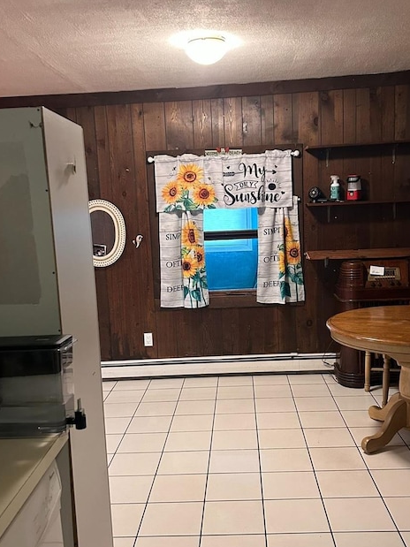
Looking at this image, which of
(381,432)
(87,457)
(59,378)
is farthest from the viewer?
(381,432)

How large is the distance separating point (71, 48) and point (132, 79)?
0.88m

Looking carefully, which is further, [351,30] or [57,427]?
[351,30]

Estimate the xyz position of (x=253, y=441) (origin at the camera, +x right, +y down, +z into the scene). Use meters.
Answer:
(0.30, 1.05, 3.22)

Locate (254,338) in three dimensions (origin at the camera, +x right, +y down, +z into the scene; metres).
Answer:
(0.44, 0.58, 4.60)

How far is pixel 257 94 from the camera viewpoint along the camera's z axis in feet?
14.3

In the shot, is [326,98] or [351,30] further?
[326,98]

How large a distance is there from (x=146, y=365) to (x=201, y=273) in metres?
0.97

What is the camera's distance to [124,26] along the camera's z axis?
281cm

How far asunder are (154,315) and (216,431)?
150 centimetres

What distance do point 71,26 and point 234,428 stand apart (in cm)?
258

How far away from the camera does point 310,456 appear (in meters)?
2.98

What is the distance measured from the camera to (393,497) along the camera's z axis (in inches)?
99.1

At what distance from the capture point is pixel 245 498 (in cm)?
259

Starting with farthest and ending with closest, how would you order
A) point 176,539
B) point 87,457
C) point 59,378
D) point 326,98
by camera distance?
point 326,98, point 176,539, point 87,457, point 59,378

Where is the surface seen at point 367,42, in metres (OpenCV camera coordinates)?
(1.03, -1.47, 3.33)

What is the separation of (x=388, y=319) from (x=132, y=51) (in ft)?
7.42

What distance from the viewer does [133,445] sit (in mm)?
3267

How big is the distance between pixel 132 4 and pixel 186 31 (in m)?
0.48

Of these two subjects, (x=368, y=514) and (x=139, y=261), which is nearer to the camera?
(x=368, y=514)

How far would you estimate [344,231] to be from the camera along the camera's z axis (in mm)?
4411

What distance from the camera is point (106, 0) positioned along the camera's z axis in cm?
244
